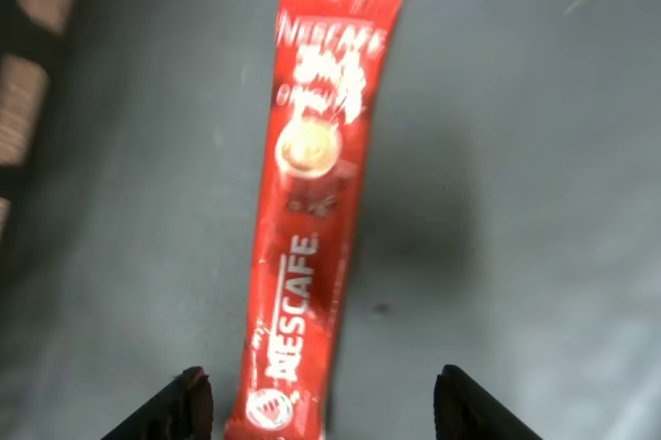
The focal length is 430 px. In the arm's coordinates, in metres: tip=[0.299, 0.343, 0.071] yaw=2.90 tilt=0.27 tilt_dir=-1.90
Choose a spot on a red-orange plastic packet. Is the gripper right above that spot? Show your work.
Red-orange plastic packet: at (332, 32)
Where the gripper would land: (319, 313)
Error right in the image: about 0.003 m
Error up in the image: about 0.088 m
Image right, in the arm's axes = (cos(yaw), sin(yaw)) = (cos(2.90), sin(2.90)) = (-0.971, 0.239)
Image up, in the arm's axes = (-sin(yaw), cos(yaw)) = (-0.239, -0.971)
Move = error right * image right + error up * image up = 0.003 * (-0.971, 0.239) + 0.088 * (-0.239, -0.971) = (-0.024, -0.085) m
Goal = tip + move = (0.299, 0.343) + (-0.024, -0.085) = (0.275, 0.258) m
Distance to move = sqrt((-0.024)^2 + (-0.085)^2) = 0.088 m
Lined up (within 0.02 m)? 0.088 >= 0.02, so no
